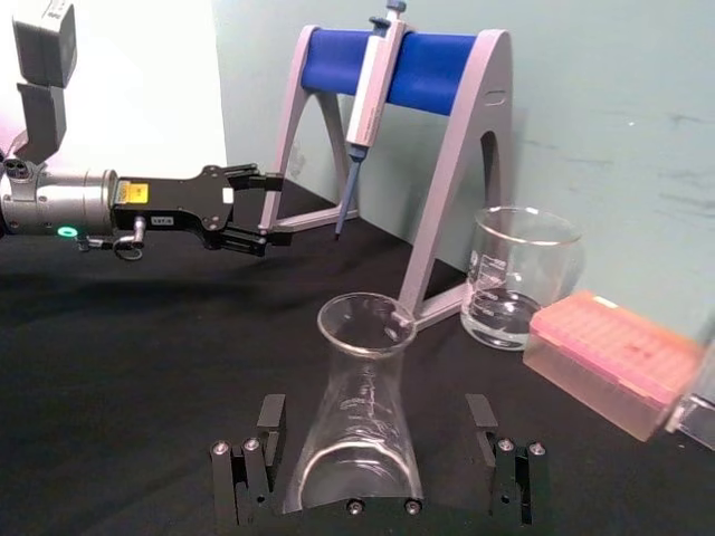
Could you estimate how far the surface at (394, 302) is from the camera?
8.6 inches
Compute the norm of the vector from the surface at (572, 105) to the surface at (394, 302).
12.4 inches
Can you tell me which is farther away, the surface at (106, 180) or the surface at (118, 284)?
the surface at (118, 284)
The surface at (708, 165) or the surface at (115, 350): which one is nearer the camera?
the surface at (708, 165)
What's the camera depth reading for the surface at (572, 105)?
16.1 inches
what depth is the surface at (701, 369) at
13.3 inches
